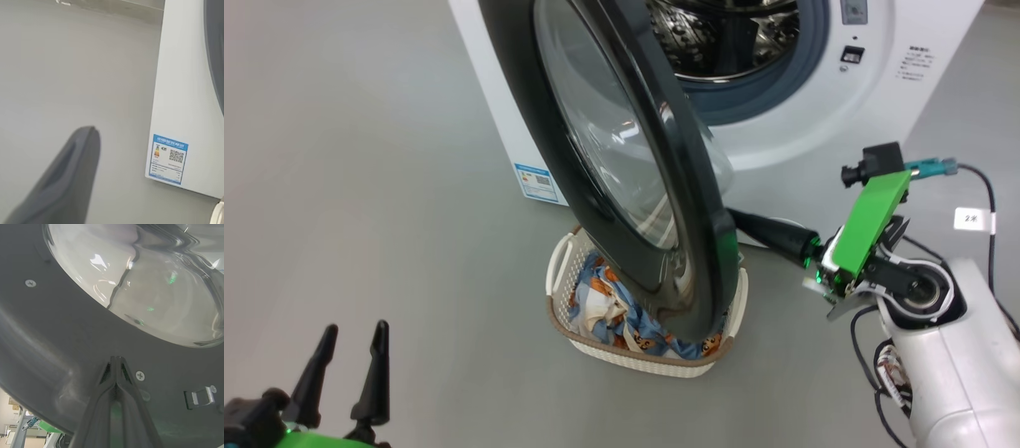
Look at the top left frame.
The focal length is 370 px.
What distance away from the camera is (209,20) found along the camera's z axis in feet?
1.530

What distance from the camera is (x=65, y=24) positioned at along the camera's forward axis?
126.9cm

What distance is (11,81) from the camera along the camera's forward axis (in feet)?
3.339

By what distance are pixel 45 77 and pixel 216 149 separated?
0.562m

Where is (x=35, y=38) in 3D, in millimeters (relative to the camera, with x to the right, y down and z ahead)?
(-235, -231, 1198)

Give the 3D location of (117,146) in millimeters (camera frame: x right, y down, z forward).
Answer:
(13, 74, 831)

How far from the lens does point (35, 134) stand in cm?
86.6

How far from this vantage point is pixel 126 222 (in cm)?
68.6

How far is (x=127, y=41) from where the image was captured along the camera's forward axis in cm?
119.5

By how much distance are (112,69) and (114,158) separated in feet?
1.113

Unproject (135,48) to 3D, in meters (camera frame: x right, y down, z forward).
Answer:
(0.070, -0.198, 1.156)

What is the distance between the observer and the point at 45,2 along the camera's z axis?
55.08 inches

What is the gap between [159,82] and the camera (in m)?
0.588

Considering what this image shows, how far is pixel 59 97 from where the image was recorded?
3.188ft
